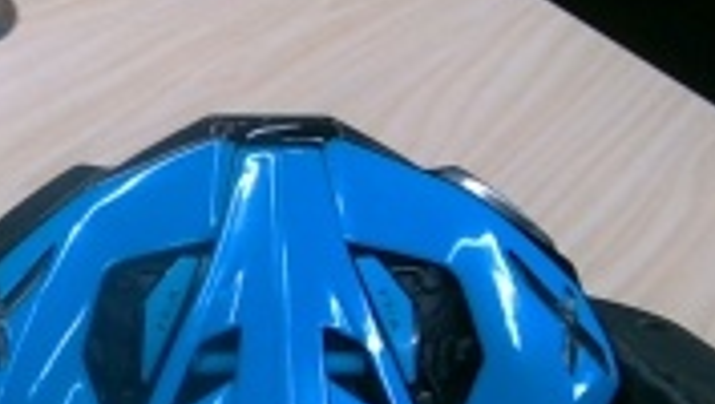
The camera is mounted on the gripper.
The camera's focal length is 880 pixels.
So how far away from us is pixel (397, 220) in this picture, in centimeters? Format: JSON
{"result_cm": 8.3}

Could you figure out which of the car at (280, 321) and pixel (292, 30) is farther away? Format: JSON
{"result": "pixel (292, 30)"}

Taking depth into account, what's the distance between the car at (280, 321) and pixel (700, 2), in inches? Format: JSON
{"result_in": 22.1}

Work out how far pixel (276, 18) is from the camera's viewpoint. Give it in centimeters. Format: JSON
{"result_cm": 39.4}

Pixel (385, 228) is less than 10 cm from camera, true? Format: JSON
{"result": true}

